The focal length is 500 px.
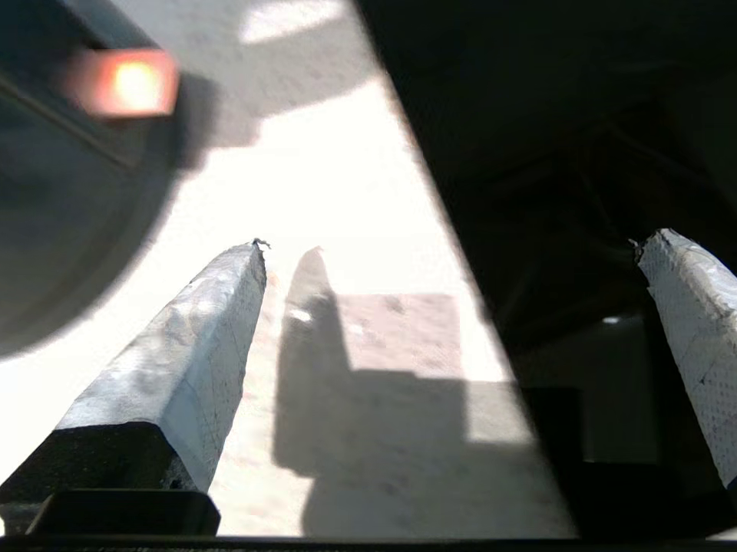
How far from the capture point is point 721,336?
0.066m

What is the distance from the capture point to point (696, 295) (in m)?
0.072

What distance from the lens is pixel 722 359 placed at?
0.214 feet

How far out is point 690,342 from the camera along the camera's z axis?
0.074 m
